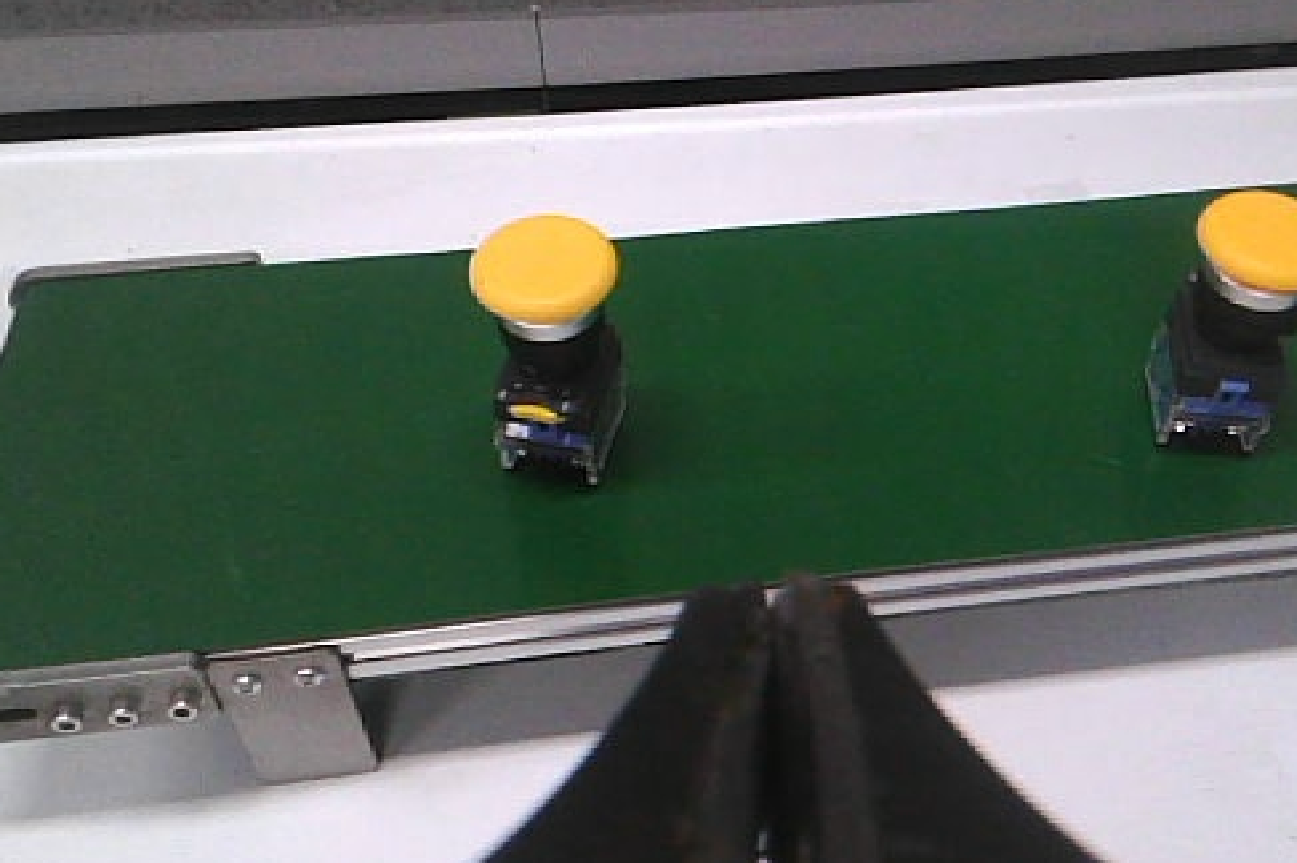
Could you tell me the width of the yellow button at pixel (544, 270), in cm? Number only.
3.7
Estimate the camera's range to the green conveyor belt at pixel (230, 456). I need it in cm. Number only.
38.2
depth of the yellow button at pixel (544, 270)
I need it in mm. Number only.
335
